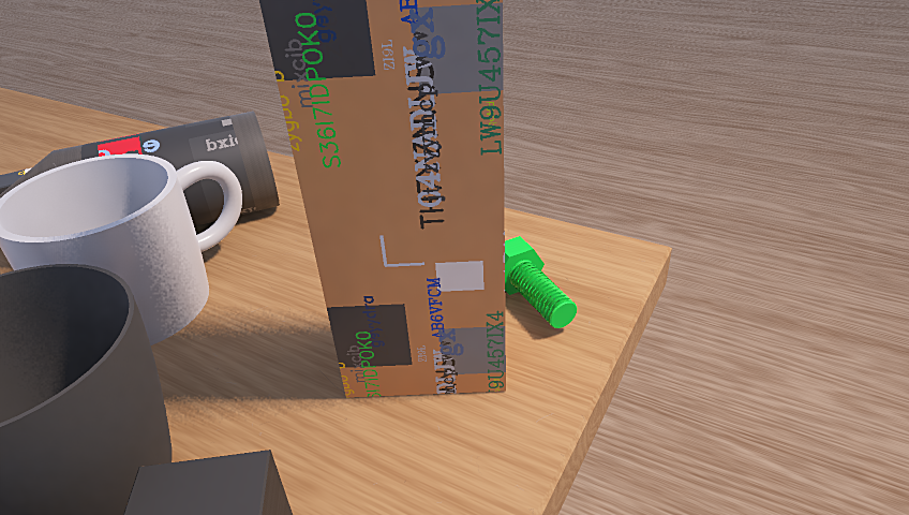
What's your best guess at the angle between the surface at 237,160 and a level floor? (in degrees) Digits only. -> 60
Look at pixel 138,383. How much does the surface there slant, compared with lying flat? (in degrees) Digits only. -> 85
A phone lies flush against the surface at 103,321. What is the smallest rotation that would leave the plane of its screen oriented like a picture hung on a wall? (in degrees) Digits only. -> 6
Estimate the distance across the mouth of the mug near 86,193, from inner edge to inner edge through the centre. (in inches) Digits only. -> 3.0
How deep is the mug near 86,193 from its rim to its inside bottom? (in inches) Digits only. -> 2.7
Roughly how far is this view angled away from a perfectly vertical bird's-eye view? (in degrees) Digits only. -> 54
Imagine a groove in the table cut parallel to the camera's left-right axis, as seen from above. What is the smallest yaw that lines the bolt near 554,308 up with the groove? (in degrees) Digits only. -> 64
